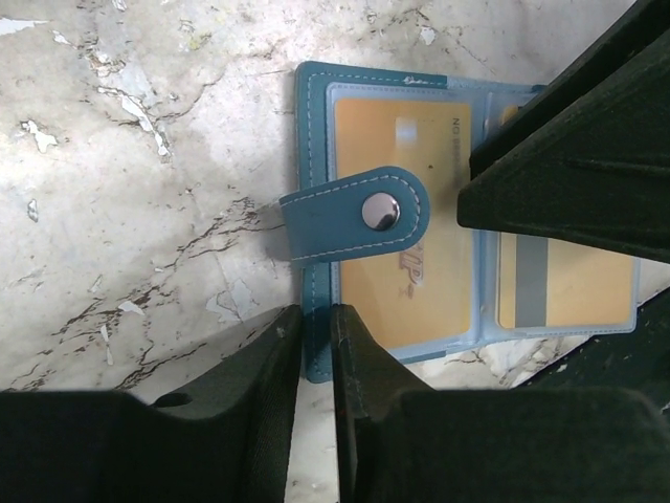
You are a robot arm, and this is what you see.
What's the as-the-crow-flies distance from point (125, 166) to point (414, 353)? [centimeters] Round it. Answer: 11 centimeters
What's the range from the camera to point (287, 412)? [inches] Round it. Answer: 4 inches
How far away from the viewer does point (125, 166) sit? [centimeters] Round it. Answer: 13 centimeters
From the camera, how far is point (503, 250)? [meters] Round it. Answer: 0.17 meters
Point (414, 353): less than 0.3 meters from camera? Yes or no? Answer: Yes
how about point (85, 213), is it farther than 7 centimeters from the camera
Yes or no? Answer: Yes
